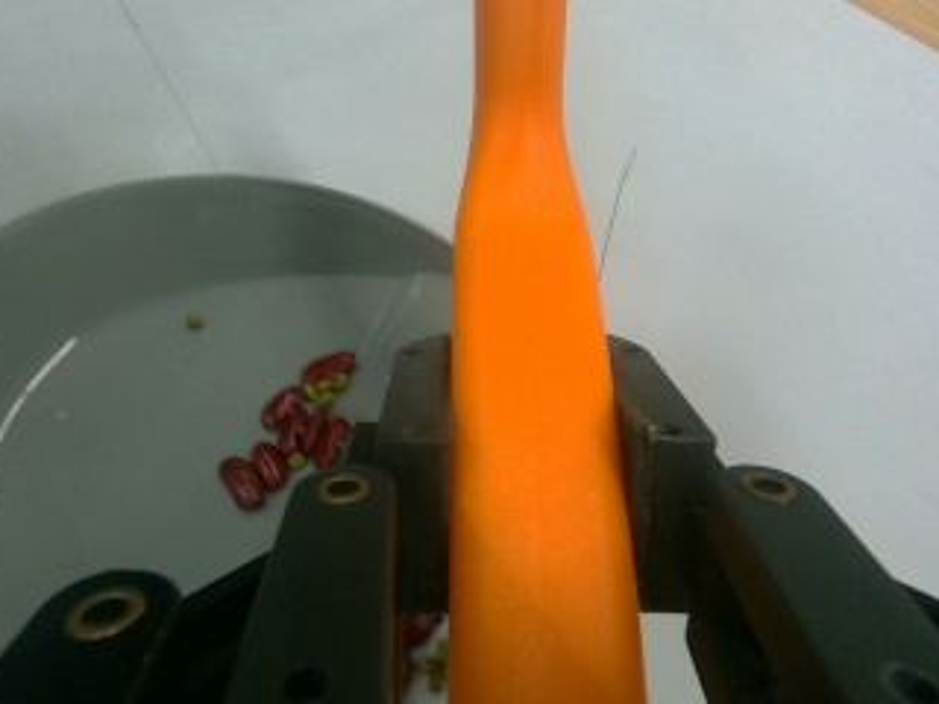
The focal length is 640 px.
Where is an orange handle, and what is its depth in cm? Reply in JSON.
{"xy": [541, 591], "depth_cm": 7.3}
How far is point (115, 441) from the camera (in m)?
0.185
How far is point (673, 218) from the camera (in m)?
0.229
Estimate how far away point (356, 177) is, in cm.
24.2
